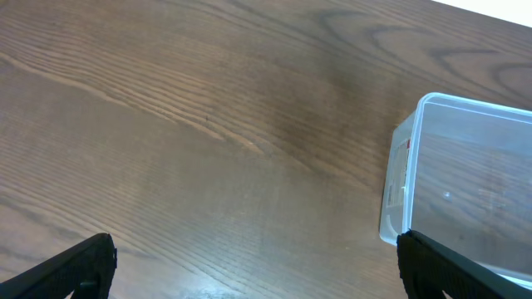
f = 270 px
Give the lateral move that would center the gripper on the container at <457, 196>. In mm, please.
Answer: right 264 mm
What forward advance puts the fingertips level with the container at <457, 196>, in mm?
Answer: 236 mm
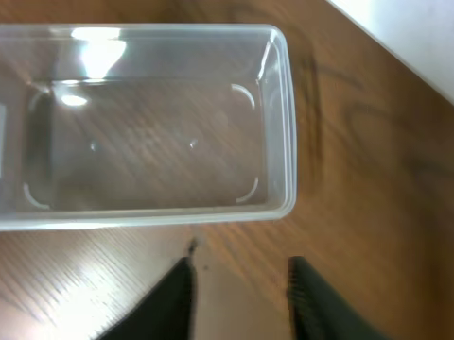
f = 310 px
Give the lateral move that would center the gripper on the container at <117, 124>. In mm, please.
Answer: left 150 mm
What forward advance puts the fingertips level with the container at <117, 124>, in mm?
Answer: 285 mm
